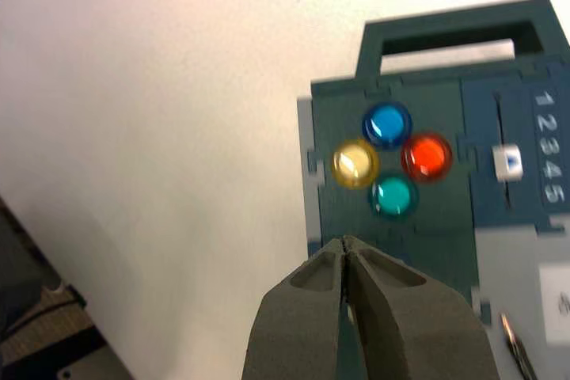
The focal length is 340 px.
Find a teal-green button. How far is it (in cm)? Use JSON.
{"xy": [393, 197], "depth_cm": 21.9}
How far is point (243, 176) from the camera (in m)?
0.328
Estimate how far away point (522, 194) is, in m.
0.214
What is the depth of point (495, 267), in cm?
21.6
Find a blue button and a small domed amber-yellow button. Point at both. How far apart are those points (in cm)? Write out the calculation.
Blue button: at (386, 123), depth ≈ 22.1 cm
Small domed amber-yellow button: at (355, 164), depth ≈ 22.4 cm
Offset across the image ≈ 3.3 cm
Depth offset = 22.4 - 22.1 = 0.3 cm
Straight-line distance = √(offset across the image² + depth offset²) = √(3.3² + 0.3²) = 3.3 cm
